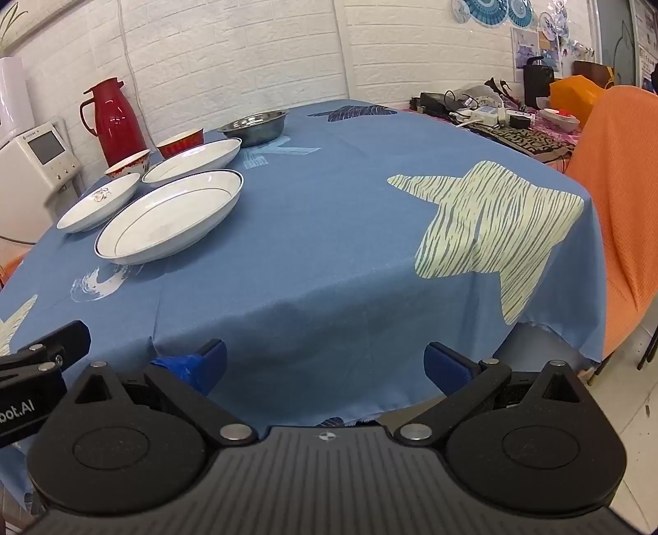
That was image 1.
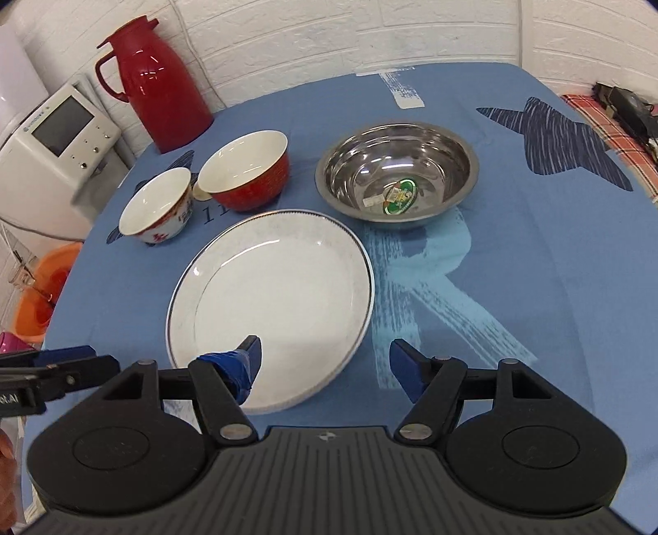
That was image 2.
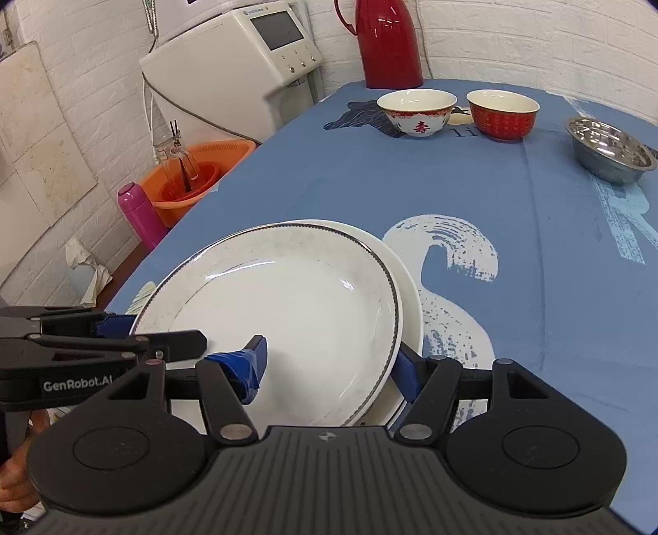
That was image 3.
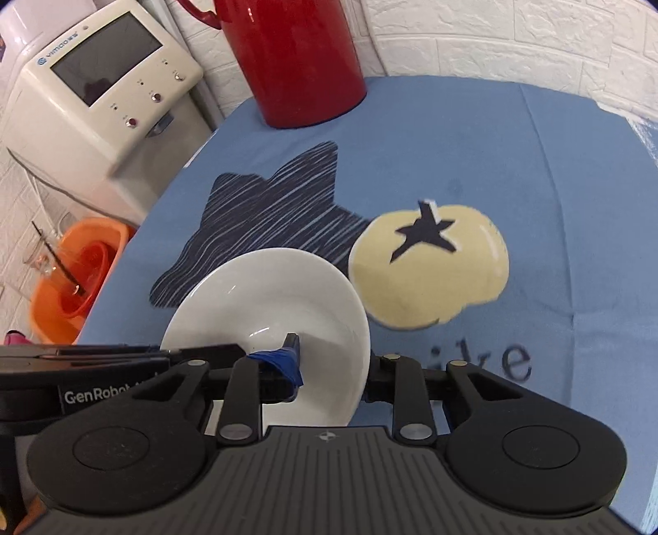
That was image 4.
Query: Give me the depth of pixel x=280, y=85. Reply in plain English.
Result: It's about 29.3cm away.
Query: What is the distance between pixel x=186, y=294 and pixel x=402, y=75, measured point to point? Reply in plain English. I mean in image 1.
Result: Looks like 109.3cm.
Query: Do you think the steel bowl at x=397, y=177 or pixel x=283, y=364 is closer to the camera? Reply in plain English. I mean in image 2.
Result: pixel x=283, y=364
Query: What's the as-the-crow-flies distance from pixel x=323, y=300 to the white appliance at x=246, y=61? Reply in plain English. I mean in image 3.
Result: Straight line: 64.2cm.
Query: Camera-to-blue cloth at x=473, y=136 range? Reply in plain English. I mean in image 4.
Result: 24.6cm from the camera.
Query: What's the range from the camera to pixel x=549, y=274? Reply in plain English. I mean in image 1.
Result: 27.8cm, roughly.
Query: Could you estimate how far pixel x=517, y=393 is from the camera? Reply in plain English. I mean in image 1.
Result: Maybe 7.3cm.
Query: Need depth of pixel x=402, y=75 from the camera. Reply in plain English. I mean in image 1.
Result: I'd say 94.0cm.
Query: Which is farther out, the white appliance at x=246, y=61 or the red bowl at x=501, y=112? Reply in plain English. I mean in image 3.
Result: My answer is the white appliance.
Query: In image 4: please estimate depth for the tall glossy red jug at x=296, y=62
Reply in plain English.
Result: 27.0cm.
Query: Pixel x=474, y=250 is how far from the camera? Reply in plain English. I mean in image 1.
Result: It's 21.5cm away.
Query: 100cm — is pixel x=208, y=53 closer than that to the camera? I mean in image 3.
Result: Yes.
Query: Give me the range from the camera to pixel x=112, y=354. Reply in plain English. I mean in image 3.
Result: Roughly 11.0cm from the viewpoint.
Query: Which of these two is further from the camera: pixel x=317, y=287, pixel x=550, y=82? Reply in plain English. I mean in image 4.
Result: Pixel x=550, y=82 is further away.
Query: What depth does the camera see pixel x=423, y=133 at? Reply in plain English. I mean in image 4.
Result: Close to 26.5cm.
